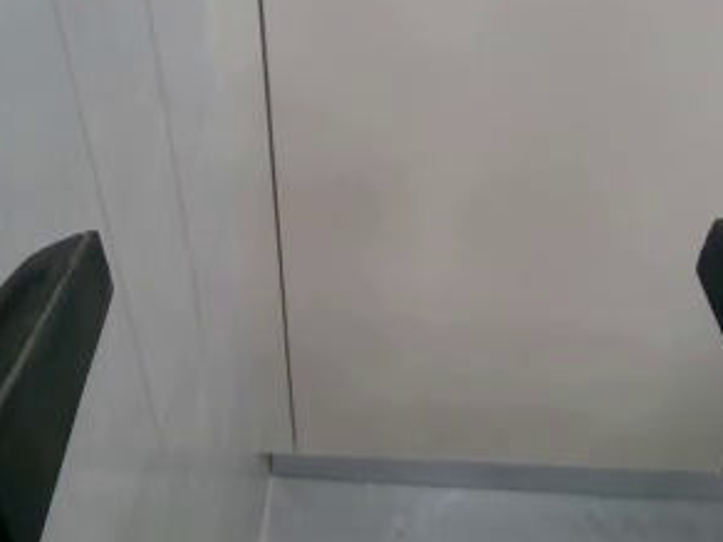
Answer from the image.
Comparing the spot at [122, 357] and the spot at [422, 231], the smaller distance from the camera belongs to the spot at [122, 357].
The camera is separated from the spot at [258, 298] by 0.644 m.
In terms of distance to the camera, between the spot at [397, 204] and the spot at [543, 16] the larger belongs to the spot at [397, 204].
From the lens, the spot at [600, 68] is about 0.505 m away.
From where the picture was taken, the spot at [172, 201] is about 0.431 m away.
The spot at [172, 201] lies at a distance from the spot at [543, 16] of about 0.244 m.
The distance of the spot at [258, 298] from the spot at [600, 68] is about 0.306 m.
